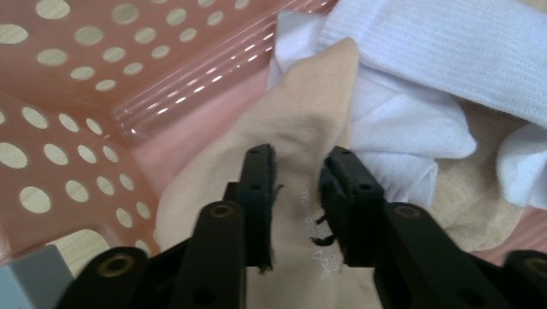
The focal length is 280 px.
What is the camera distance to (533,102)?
97 millimetres

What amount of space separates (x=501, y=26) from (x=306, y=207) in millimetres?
107

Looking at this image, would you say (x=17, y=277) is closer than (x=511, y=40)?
Yes

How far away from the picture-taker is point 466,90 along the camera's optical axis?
0.349 feet

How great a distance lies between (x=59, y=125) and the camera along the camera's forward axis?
107mm

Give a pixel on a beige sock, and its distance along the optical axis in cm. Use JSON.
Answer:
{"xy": [303, 121], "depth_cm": 9.7}

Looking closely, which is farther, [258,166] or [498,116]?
[498,116]

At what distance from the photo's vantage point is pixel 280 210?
0.098m

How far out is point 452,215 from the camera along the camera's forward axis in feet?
0.405

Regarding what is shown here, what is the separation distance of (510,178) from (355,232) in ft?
0.274

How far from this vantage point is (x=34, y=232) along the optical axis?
0.250 feet

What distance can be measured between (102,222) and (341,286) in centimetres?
10.0

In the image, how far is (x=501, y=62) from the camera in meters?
0.105

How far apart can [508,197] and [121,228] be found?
156 millimetres

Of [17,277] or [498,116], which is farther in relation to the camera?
[498,116]

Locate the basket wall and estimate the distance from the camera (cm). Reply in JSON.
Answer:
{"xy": [78, 97], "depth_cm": 12.2}

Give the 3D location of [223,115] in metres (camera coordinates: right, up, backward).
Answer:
(-0.026, 0.021, -0.151)

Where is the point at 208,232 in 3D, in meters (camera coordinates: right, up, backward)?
(-0.015, -0.018, -0.063)

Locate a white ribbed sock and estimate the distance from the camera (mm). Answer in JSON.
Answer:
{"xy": [413, 63], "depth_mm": 116}

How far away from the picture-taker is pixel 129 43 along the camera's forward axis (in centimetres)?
11.2
